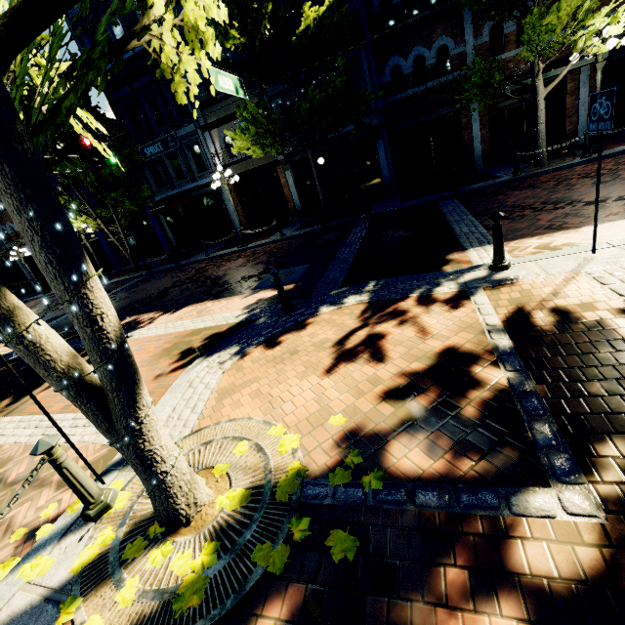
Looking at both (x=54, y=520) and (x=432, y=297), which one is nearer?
(x=54, y=520)

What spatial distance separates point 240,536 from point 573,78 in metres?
19.1

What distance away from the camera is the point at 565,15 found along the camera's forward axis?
29.6 ft

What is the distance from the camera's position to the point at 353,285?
20.8 feet

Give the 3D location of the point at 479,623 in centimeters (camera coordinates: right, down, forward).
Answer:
(82, 152, 152)

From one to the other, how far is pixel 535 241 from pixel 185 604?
274 inches

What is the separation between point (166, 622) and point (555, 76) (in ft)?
63.6

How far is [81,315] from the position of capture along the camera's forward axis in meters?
1.77

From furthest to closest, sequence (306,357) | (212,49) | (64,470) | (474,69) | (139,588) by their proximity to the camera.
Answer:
(474,69)
(306,357)
(212,49)
(64,470)
(139,588)

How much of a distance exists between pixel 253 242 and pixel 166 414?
12.5 meters

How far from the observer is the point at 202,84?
50.1 ft

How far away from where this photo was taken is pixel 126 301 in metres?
12.3

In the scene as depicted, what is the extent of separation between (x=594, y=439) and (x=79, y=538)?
405 cm

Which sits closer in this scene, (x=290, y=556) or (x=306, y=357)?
(x=290, y=556)

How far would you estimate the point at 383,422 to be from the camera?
111 inches

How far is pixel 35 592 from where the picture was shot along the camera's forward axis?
2312 mm

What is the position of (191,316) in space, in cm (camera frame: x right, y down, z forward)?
(-303, 11, 785)

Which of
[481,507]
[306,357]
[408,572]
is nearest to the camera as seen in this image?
[408,572]

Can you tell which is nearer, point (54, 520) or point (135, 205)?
point (54, 520)

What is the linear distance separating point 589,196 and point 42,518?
11005 mm

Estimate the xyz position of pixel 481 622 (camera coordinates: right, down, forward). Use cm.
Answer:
(83, 151, 152)

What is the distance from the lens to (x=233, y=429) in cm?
329

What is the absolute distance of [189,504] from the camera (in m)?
2.45
